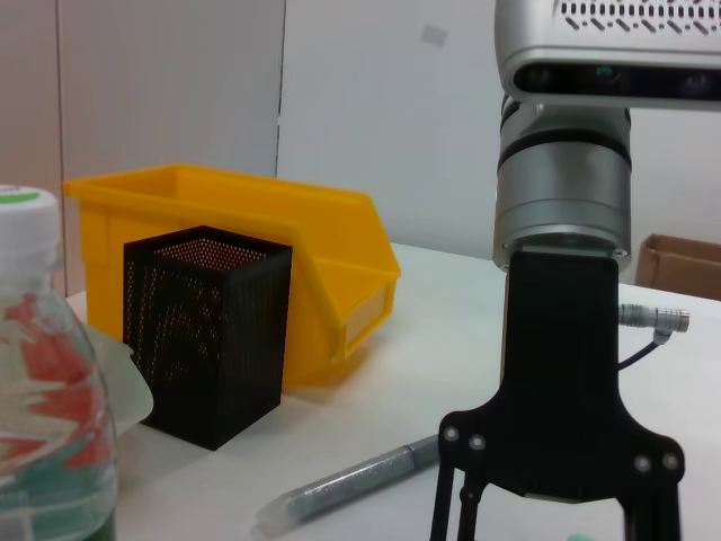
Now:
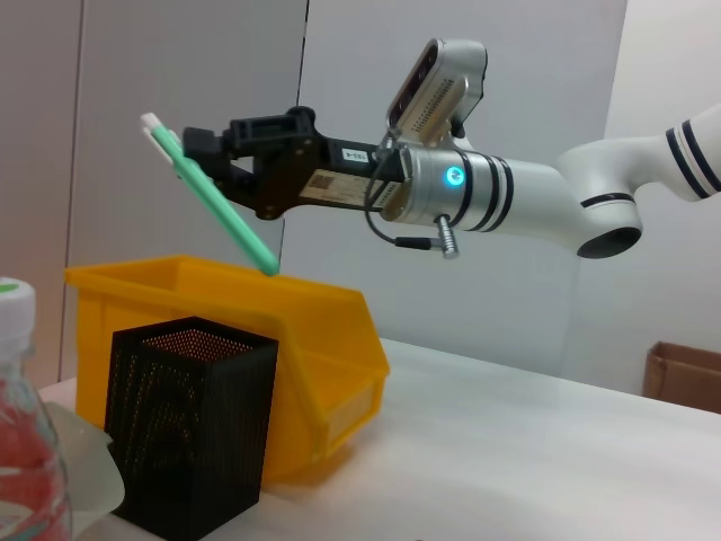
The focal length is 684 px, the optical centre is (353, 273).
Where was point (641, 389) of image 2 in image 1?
[635, 279]
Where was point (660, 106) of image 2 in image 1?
out of view
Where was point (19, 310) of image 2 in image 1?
[44, 220]
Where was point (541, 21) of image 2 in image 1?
out of view
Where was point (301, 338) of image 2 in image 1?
[309, 244]
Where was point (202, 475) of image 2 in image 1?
[225, 381]
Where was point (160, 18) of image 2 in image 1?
out of view
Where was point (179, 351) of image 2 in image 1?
[191, 260]
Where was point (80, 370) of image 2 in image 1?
[89, 283]
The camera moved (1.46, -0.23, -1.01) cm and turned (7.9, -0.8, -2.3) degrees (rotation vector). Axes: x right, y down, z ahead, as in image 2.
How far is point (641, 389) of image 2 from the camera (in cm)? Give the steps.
Match in image 1: (635, 279)
Lens distortion: small
With the camera's turn undone = (635, 279) rotated by (-7.9, 0.8, 2.3) degrees = (647, 386)
Parallax in x = 647 - 641 = 6 px, too small to triangulate
Estimated depth ≈ 273.7 cm
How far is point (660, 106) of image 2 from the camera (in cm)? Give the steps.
Match in image 1: out of view, so can't triangulate
Estimated depth ≈ 251.1 cm
